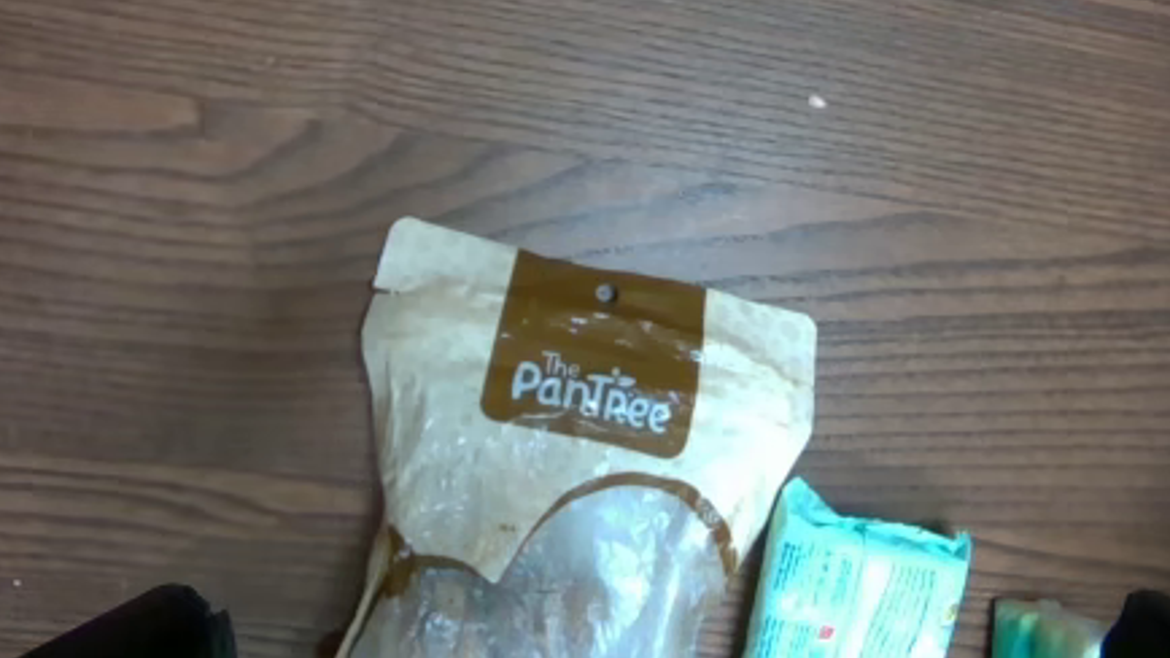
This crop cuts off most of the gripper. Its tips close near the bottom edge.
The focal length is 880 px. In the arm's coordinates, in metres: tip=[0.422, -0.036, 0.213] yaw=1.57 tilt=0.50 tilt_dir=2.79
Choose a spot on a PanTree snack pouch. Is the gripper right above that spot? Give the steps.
PanTree snack pouch: at (597, 395)
Spot straight below the gripper: (527, 442)
Offset right in the image ≈ 0.023 m
Offset up in the image ≈ 0.015 m
Image right, in the arm's axes = (cos(yaw), sin(yaw)) = (cos(1.57), sin(1.57)) = (0.001, 1.000)
Image up, in the arm's axes = (-sin(yaw), cos(yaw)) = (-1.000, 0.001)
Move = offset right × image right + offset up × image up = 0.023 × (0.001, 1.000) + 0.015 × (-1.000, 0.001) = (-0.015, 0.023) m
Goal = tip + move = (0.422, -0.036) + (-0.015, 0.023) = (0.407, -0.013) m
Length of the move = √((-0.015)² + 0.023²) = 0.027 m
Lined up (within 0.02 m)? 0.027 ≥ 0.02, so no
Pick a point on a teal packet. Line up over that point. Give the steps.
Teal packet: at (861, 589)
Spot straight below the gripper: (527, 442)
Offset right in the image ≈ 0.116 m
Offset up in the image ≈ -0.053 m
Image right, in the arm's axes = (cos(yaw), sin(yaw)) = (cos(1.57), sin(1.57)) = (0.001, 1.000)
Image up, in the arm's axes = (-sin(yaw), cos(yaw)) = (-1.000, 0.001)
Move = offset right × image right + offset up × image up = 0.116 × (0.001, 1.000) + (-0.053) × (-1.000, 0.001) = (0.053, 0.116) m
Goal = tip + move = (0.422, -0.036) + (0.053, 0.116) = (0.475, 0.080) m
Length of the move = √(0.053² + 0.116²) = 0.128 m
Lined up before moving (within 0.02 m)? 0.128 ≥ 0.02, so no
